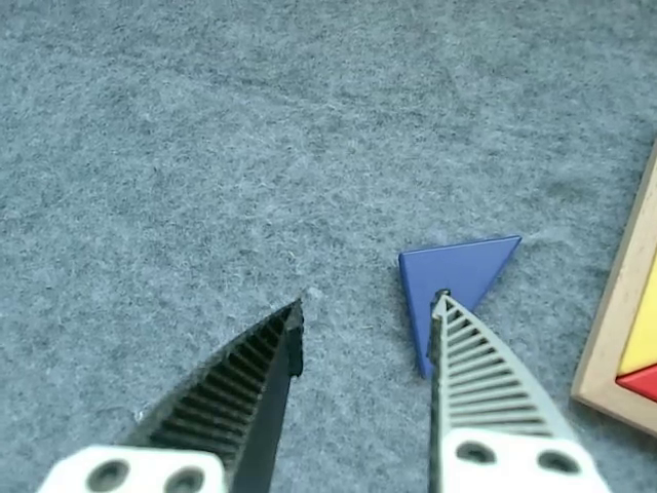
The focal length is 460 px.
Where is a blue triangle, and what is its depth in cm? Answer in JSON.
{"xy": [466, 269], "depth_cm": 17.3}
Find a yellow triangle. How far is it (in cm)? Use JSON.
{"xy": [640, 354], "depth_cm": 15.8}
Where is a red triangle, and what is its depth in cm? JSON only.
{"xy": [642, 382], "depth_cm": 15.5}
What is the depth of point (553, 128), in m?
0.198
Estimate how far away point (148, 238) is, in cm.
19.9
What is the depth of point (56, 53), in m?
0.238
